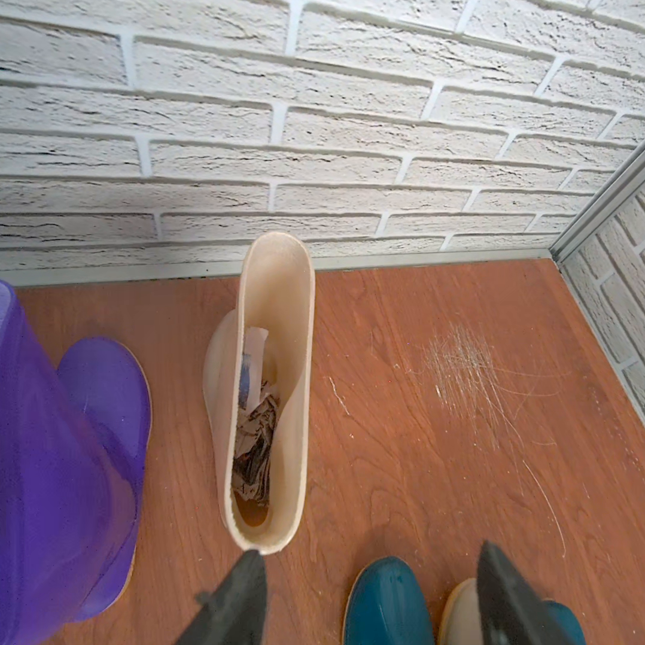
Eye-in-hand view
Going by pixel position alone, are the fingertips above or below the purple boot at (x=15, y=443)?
Below.
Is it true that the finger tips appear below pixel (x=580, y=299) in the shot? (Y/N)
Y.
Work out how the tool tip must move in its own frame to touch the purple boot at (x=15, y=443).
6.2 inches left, then 1.3 inches down, then 2.9 inches forward.
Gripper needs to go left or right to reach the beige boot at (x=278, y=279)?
Left.
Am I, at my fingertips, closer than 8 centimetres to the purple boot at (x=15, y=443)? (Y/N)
N.
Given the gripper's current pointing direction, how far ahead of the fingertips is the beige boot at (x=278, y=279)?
Approx. 7.5 inches.
